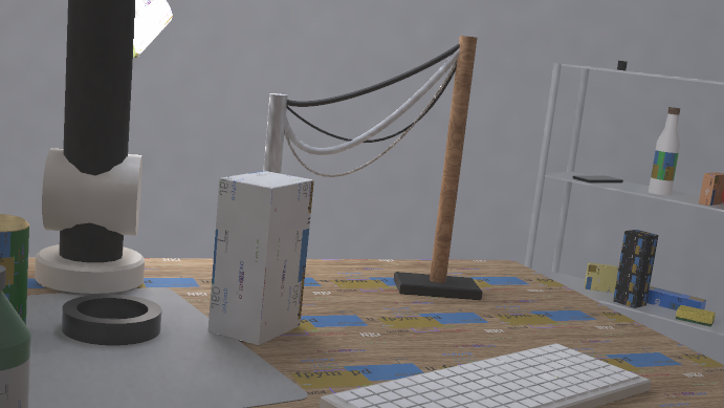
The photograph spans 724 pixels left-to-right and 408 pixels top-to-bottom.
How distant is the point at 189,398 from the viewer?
860mm

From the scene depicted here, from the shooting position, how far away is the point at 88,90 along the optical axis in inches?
43.33

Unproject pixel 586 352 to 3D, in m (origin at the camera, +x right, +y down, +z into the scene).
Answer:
(0.271, 0.180, 1.119)

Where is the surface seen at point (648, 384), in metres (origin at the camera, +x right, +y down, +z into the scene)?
(0.310, 0.195, 1.002)

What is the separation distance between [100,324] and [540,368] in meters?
0.467

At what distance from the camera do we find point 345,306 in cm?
120.3

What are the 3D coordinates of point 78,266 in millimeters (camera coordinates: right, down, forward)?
(-342, 76, 1124)

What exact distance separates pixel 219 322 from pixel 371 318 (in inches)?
8.42

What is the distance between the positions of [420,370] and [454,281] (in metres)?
0.345

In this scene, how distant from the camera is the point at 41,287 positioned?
114.6 cm

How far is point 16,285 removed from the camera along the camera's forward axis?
3.092 ft

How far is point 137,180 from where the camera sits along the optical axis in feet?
3.722

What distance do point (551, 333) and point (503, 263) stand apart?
36.1 centimetres

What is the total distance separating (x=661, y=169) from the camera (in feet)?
8.112

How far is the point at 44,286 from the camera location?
1.141 meters

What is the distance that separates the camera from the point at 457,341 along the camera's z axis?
1111 millimetres
